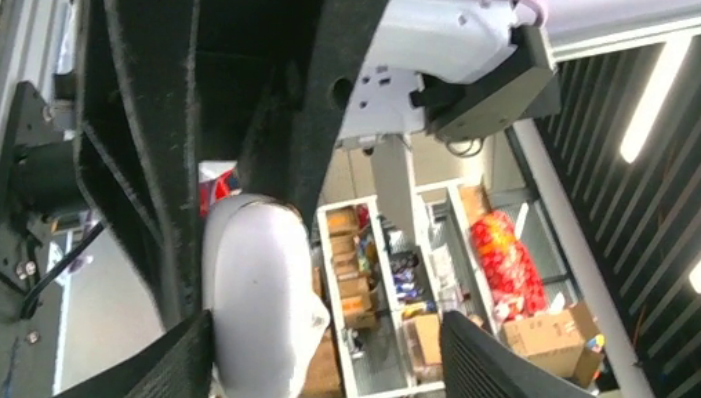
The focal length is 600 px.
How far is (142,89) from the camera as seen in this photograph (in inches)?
5.61

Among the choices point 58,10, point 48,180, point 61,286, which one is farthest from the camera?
point 58,10

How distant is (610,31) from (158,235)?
0.883 meters

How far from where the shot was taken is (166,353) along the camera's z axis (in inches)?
4.15

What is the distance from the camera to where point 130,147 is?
6.80 inches

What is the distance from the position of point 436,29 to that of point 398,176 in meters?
0.828

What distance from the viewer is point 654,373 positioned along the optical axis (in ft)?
13.865

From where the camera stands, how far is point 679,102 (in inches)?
132.09

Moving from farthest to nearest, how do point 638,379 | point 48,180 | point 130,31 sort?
1. point 638,379
2. point 48,180
3. point 130,31

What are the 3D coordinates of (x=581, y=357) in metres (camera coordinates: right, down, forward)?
(1.609, 1.103, 4.085)

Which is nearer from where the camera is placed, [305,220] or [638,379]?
[305,220]

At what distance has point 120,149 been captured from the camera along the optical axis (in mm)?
172

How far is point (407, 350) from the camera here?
3.999 m

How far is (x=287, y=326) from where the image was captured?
0.462ft

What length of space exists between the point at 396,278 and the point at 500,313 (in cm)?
77.9

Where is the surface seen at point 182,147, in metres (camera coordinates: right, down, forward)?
(-0.042, -0.013, 0.150)

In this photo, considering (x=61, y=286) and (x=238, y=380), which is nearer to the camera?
(x=238, y=380)

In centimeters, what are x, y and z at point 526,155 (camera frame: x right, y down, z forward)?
(146.8, -35.6, 502.1)

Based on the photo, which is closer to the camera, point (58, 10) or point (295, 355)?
point (295, 355)

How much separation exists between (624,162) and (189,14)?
14.136 feet

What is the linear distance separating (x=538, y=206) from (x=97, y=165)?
194.83 inches

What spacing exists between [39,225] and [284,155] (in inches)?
15.99

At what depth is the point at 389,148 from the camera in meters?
1.169
